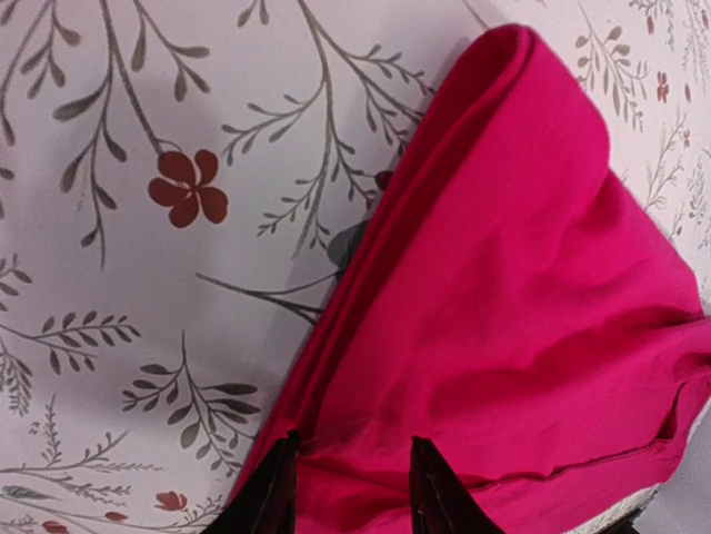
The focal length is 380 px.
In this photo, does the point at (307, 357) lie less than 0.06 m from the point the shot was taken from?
no
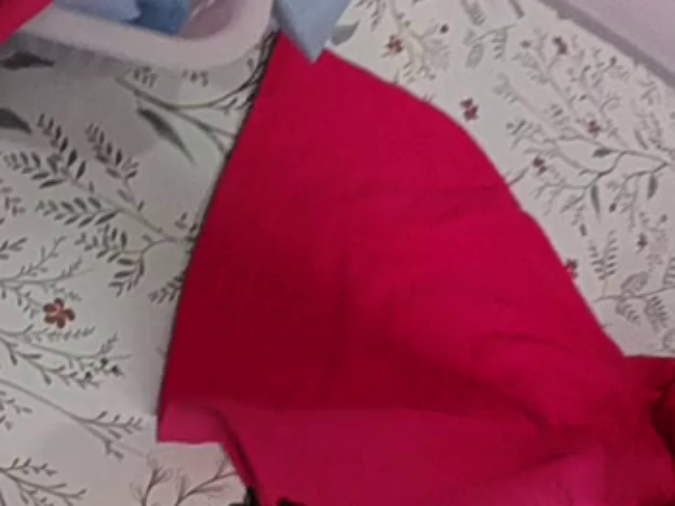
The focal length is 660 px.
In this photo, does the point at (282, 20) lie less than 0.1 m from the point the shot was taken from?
no
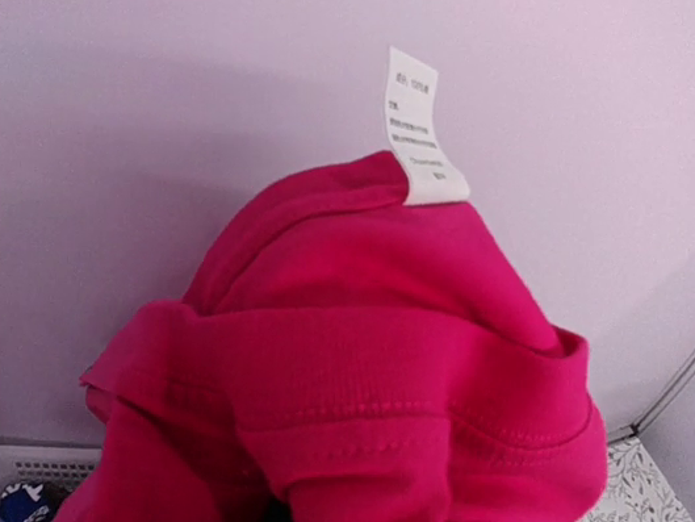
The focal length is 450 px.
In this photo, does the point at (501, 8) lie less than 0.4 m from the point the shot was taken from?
yes
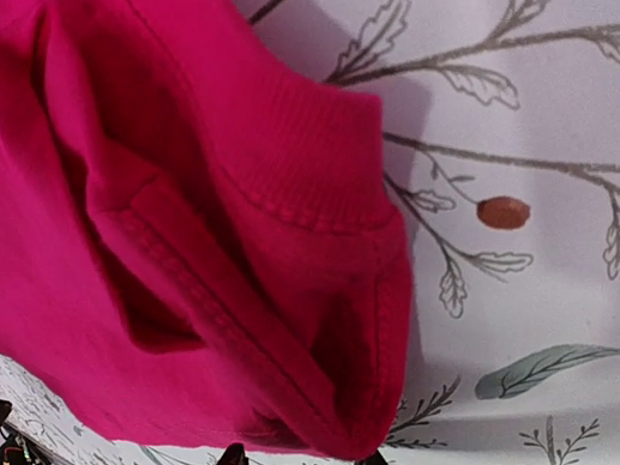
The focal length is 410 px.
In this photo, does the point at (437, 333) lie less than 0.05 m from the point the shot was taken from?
no
